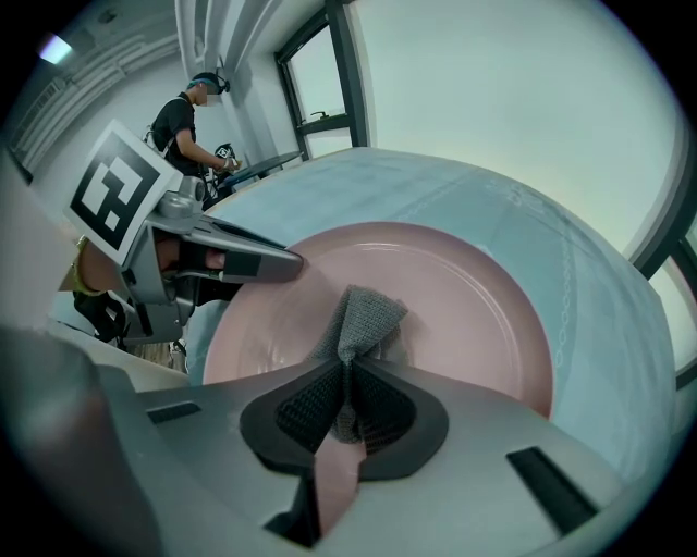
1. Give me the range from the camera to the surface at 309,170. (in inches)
Depth: 20.1 inches.
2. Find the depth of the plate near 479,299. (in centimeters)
It's 12.0 centimeters away.
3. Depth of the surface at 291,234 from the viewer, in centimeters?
24.9 centimeters, roughly.
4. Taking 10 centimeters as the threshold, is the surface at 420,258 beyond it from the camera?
yes
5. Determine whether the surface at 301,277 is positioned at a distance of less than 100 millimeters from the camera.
no
